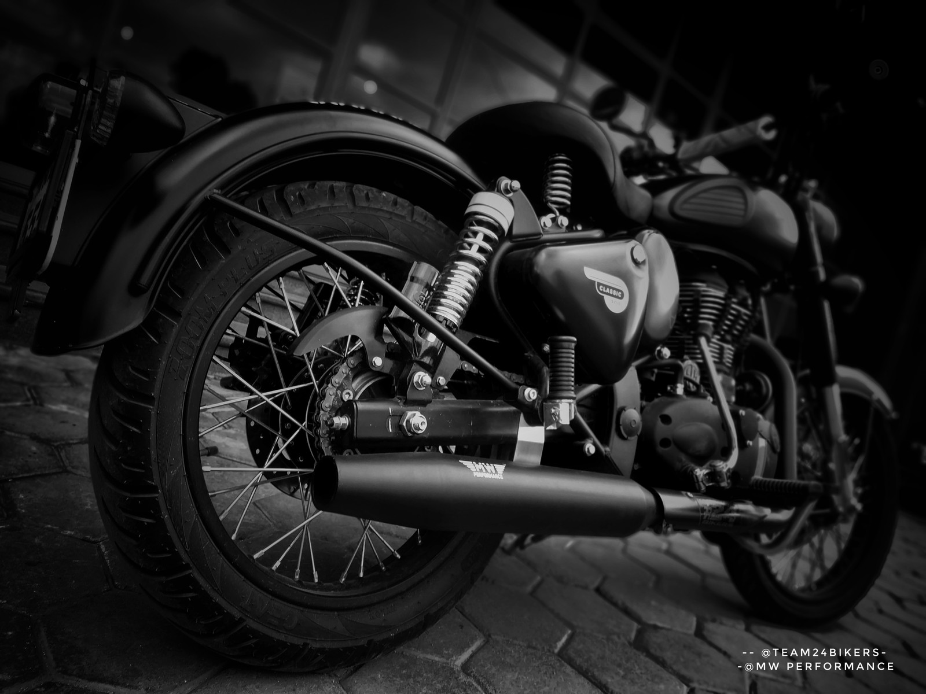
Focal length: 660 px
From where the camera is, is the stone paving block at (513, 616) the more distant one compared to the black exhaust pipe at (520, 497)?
Yes.
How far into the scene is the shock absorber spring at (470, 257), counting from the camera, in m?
0.930 meters.
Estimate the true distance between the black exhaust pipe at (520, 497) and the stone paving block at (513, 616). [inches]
18.7 inches.
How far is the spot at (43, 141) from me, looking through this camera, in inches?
29.9 inches.
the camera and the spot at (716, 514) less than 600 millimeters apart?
No.
